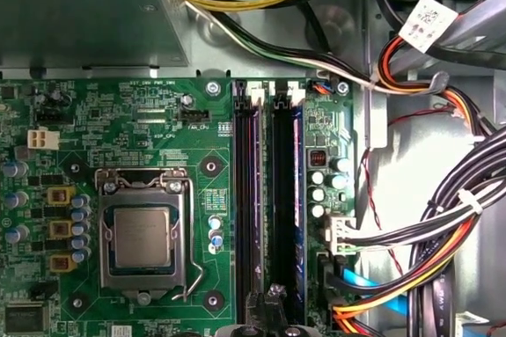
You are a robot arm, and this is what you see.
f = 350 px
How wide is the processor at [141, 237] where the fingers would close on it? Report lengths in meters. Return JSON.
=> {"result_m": 0.030}
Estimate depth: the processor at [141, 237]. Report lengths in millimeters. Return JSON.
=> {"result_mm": 188}
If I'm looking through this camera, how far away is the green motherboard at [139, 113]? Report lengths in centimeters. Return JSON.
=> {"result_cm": 19.3}
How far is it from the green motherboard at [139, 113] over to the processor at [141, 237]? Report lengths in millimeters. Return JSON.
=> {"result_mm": 68}
